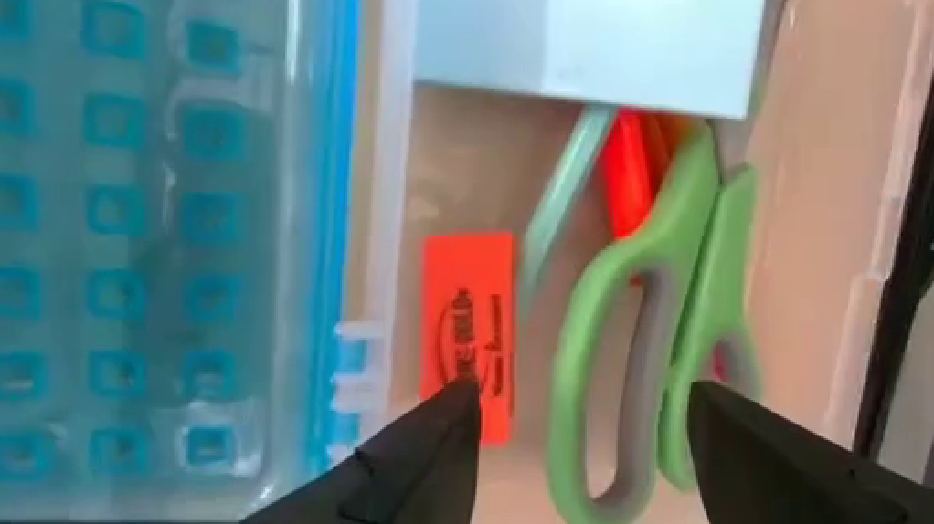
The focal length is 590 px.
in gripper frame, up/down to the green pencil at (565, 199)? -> up by 0.031m
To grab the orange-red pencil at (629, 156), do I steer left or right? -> right
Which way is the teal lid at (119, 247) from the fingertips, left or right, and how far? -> left by 0.097m
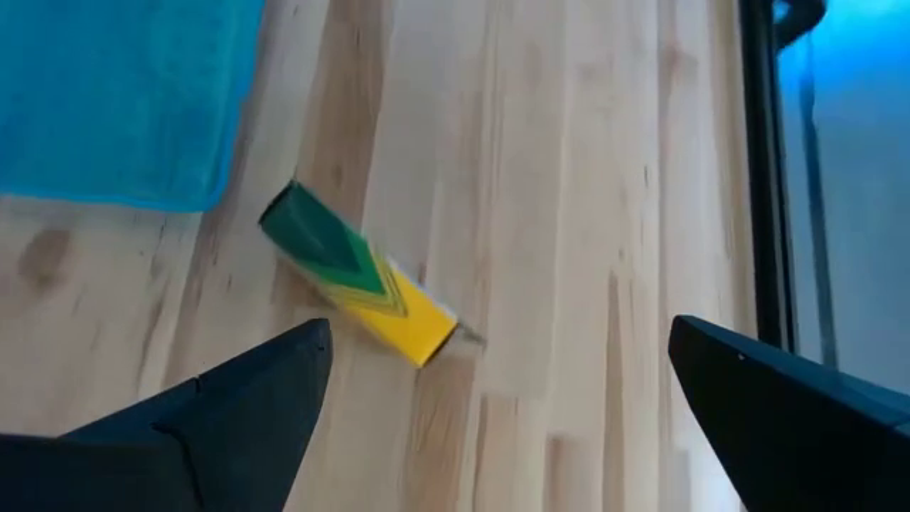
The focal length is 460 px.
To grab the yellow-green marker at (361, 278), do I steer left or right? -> left
